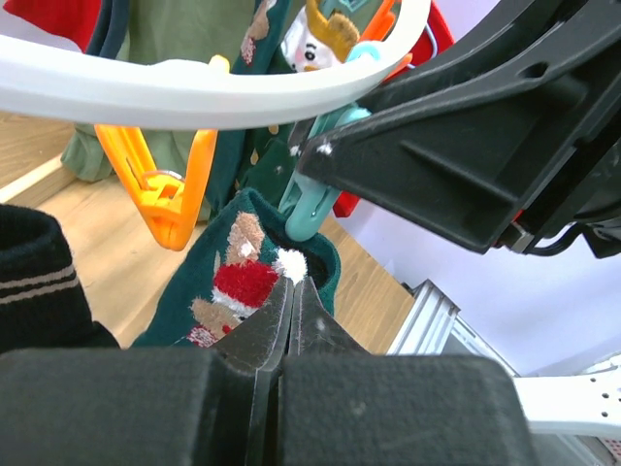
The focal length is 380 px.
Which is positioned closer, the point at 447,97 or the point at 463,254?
the point at 447,97

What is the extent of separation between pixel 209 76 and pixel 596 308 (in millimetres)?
773

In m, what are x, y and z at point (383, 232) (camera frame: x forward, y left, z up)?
(0.770, -0.143, 0.010)

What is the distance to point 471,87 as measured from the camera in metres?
0.129

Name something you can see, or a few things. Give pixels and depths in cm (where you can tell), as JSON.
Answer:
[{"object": "teal clip", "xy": [310, 199], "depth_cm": 15.1}, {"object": "sock", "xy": [228, 286], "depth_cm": 15.7}, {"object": "orange clip", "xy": [170, 188], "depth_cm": 12.7}, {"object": "ring", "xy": [194, 92]}]

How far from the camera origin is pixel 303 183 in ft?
0.492

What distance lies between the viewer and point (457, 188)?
0.148 meters

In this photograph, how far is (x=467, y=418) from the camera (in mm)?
30

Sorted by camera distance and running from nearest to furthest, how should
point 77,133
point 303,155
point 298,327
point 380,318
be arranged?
point 298,327, point 303,155, point 77,133, point 380,318

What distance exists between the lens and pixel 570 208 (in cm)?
14.4

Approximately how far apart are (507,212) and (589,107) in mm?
42

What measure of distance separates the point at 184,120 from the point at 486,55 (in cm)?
12.4

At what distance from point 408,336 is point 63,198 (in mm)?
586

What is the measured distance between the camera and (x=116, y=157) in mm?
114

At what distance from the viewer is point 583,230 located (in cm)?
19.2

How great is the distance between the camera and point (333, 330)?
91mm

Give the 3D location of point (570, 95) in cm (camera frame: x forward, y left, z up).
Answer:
(12.4, -8.5, 4.7)

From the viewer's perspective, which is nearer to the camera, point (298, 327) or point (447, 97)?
point (298, 327)
